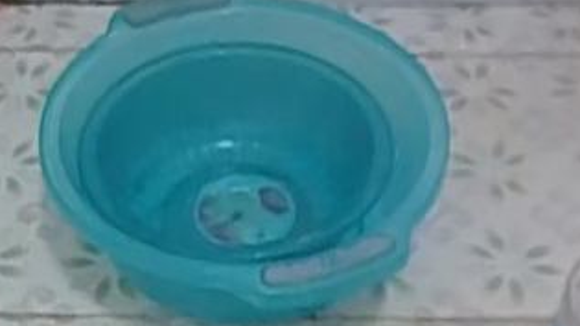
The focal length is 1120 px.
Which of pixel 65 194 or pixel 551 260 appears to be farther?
pixel 551 260

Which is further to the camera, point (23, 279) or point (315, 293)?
point (23, 279)

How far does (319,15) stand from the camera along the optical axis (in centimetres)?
94.3

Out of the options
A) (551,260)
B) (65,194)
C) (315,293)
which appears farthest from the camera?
(551,260)

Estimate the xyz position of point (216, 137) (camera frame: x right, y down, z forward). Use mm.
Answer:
(-62, -22, 945)

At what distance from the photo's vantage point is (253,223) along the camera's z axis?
908 mm

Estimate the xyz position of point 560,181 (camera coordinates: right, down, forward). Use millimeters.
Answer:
(224, 15, 938)

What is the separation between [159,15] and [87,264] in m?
0.219

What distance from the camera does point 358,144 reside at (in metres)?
0.924

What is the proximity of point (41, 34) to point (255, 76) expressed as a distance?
298mm

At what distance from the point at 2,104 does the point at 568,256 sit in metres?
0.523

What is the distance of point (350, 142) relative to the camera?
924mm

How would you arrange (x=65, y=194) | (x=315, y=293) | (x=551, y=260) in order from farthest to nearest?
(x=551, y=260), (x=65, y=194), (x=315, y=293)

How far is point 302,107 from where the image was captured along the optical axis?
3.050ft

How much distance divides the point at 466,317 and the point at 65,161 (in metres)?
0.317

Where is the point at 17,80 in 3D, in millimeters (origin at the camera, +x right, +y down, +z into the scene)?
(-259, -79, 1055)

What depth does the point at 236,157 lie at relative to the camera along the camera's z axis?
0.947m

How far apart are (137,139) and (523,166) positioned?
0.327 metres

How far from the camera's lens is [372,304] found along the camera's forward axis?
2.777ft

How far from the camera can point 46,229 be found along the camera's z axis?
90.9 centimetres

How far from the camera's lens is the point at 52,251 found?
0.895 metres

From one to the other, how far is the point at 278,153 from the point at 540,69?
273 millimetres

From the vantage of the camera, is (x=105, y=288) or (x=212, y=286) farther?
(x=105, y=288)
